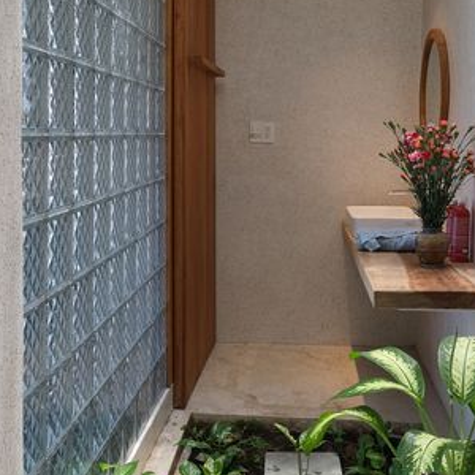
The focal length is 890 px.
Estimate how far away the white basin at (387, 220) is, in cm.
335.2
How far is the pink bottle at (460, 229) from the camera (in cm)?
274.8
